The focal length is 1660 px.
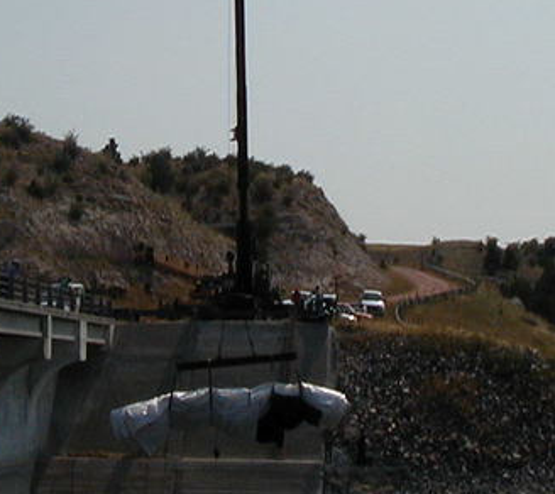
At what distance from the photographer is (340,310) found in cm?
6949

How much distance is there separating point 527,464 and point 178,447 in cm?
1189

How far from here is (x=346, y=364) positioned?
61.6m

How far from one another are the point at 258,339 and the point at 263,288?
4.19 m

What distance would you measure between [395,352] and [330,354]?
274cm

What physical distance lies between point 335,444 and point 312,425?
202 cm

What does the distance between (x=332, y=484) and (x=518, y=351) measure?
10687 mm

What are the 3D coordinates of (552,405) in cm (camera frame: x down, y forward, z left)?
(565, 5994, -983)

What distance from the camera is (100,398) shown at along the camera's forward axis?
5967 cm

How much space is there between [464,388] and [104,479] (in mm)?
13696

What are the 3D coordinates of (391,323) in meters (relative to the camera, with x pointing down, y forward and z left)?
(3.07, 66.73, -4.56)

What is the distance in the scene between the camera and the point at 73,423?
58817 millimetres

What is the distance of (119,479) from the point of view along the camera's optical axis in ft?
181

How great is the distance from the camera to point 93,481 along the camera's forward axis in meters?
55.5

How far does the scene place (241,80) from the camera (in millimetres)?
66509

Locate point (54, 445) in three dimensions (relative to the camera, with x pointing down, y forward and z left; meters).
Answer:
(6.92, 58.05, 7.75)

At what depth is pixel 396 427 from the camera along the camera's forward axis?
5835cm

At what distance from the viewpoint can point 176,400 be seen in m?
55.8
